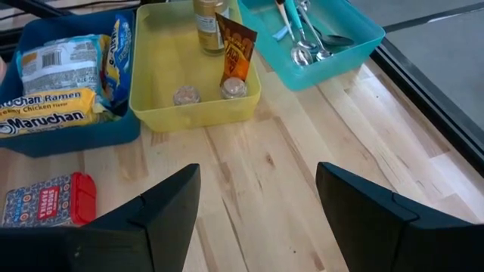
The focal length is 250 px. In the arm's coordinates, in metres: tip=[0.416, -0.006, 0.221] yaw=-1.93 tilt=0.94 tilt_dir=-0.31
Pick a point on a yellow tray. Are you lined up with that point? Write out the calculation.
Yellow tray: at (172, 64)
Where the gripper would land if lowered vertically: (260, 250)
Gap right in the picture ≈ -0.156 m
Gap up in the picture ≈ 0.323 m
Picture right, in the arm's axes = (cos(yaw), sin(yaw)) = (cos(-1.93), sin(-1.93)) = (-0.352, -0.936)
Picture up, in the arm's axes = (-sin(yaw), cos(yaw)) = (0.936, -0.352)
Move = gap right × picture right + gap up × picture up = -0.156 × (-0.352, -0.936) + 0.323 × (0.936, -0.352) = (0.357, 0.032) m
New position = tip + move = (0.416, -0.006) + (0.357, 0.032) = (0.773, 0.026) m
Distance to move = √(0.357² + 0.032²) = 0.358 m
Lined up (within 0.02 m)? 0.358 ≥ 0.02, so no
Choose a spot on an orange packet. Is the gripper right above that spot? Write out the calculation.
Orange packet: at (239, 37)
Where the gripper would land if lowered vertically: (260, 250)
Gap right in the picture ≈ -0.021 m
Gap up in the picture ≈ 0.260 m
Picture right, in the arm's axes = (cos(yaw), sin(yaw)) = (cos(-1.93), sin(-1.93)) = (-0.352, -0.936)
Picture up, in the arm's axes = (-sin(yaw), cos(yaw)) = (0.936, -0.352)
Move = gap right × picture right + gap up × picture up = -0.021 × (-0.352, -0.936) + 0.260 × (0.936, -0.352) = (0.251, -0.072) m
New position = tip + move = (0.416, -0.006) + (0.251, -0.072) = (0.667, -0.078) m
Distance to move = √(0.251² + (-0.072)²) = 0.261 m
Lined up (within 0.02 m)? 0.261 ≥ 0.02, so no
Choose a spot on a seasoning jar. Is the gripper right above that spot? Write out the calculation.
Seasoning jar: at (212, 35)
Where the gripper would land if lowered vertically: (260, 250)
Gap right in the picture ≈ -0.072 m
Gap up in the picture ≈ 0.339 m
Picture right, in the arm's axes = (cos(yaw), sin(yaw)) = (cos(-1.93), sin(-1.93)) = (-0.352, -0.936)
Picture up, in the arm's axes = (-sin(yaw), cos(yaw)) = (0.936, -0.352)
Move = gap right × picture right + gap up × picture up = -0.072 × (-0.352, -0.936) + 0.339 × (0.936, -0.352) = (0.343, -0.052) m
New position = tip + move = (0.416, -0.006) + (0.343, -0.052) = (0.759, -0.058) m
Distance to move = √(0.343² + (-0.052)²) = 0.347 m
Lined up (within 0.02 m)? 0.347 ≥ 0.02, so no
